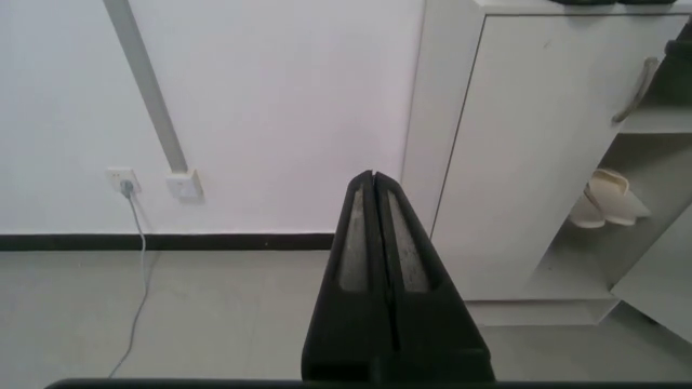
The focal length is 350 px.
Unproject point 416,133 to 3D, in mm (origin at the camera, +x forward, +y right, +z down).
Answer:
(635, 129, -118)

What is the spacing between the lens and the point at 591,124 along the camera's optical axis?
445mm

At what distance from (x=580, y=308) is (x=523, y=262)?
1.091 feet

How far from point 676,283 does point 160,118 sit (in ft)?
3.311

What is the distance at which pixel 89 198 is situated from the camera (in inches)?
32.12

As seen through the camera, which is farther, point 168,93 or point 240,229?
point 240,229

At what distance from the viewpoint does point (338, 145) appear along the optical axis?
0.737m

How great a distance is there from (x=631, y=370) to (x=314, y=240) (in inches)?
30.13

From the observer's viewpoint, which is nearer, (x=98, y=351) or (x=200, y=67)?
(x=200, y=67)

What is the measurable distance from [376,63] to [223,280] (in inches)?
24.35

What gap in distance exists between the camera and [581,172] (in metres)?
0.498

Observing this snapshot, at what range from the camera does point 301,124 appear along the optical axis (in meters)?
0.705

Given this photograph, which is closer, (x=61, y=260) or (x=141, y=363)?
(x=141, y=363)

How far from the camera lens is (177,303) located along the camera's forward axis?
2.725ft

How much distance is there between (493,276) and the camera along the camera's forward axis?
26.07 inches

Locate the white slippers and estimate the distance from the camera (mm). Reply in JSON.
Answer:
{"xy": [606, 200], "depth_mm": 650}

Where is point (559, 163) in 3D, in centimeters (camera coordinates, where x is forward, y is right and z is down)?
(48.5, 29.7, -4.9)

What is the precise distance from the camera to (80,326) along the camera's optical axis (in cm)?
78.9
